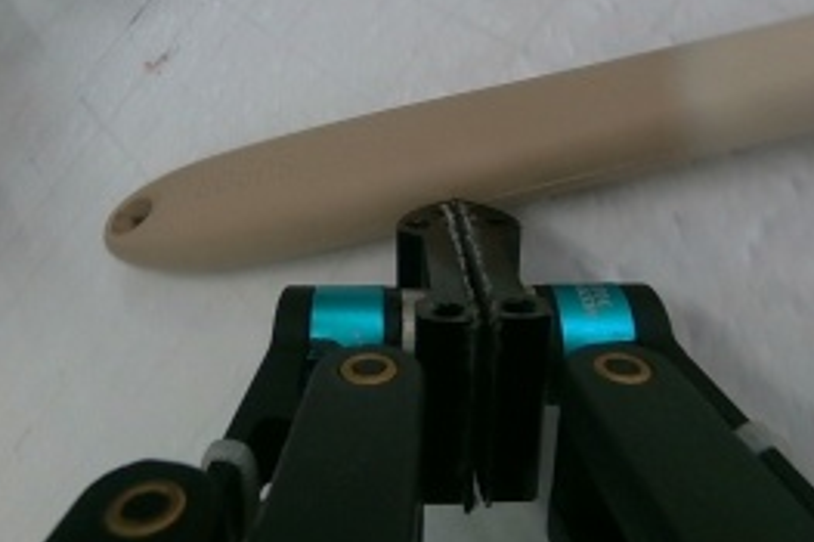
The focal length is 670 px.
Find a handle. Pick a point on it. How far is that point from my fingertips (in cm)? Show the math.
Where the fingertips would meet: at (438, 284), depth ≈ 11.2 cm
Handle: at (592, 144), depth ≈ 10.0 cm
Ahead = object depth - fingertip depth = 10.0 - 11.2 = -1.2 cm
Right of the fingertips ≈ 2.2 cm
Down from the fingertips ≈ -2.2 cm
Total distance = √(ahead² + right² + down²) = √((-1.2)² + 2.2² + (-2.2)²) = 3.3 cm
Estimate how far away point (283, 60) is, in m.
0.158
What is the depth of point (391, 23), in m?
0.143
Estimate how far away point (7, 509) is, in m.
0.147
